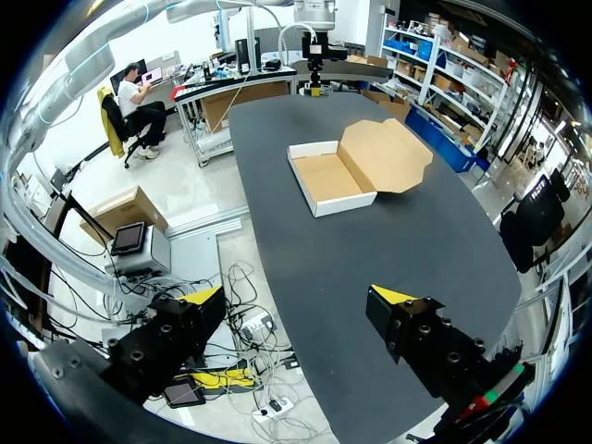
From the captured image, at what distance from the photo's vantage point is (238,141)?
545mm

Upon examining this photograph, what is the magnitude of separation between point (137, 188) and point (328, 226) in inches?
46.66

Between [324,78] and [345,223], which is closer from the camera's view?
[345,223]

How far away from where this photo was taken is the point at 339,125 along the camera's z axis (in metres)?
0.62

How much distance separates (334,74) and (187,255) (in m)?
2.25

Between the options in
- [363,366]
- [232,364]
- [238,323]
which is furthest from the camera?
[238,323]

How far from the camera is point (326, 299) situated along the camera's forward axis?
30.4 centimetres

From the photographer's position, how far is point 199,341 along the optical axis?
70mm

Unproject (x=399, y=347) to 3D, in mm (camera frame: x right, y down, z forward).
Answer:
(48, 59, 69)

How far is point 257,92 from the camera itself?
136.4cm

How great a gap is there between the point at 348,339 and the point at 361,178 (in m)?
0.34

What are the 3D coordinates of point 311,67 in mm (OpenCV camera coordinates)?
(33, -392, 379)

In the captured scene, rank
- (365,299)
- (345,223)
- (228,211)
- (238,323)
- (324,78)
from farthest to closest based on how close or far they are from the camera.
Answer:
(324,78) → (228,211) → (238,323) → (345,223) → (365,299)

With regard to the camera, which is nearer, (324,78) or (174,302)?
(174,302)

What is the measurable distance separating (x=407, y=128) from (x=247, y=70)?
4.056ft

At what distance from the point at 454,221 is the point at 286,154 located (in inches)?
19.69

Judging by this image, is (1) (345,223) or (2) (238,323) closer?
(1) (345,223)

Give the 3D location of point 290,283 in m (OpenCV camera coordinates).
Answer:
(-0.012, 0.103, 0.320)

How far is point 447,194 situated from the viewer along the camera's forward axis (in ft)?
1.49

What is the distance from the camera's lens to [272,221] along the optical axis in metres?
0.39

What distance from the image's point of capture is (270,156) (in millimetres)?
503

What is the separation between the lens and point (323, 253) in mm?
350

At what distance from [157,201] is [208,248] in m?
0.85
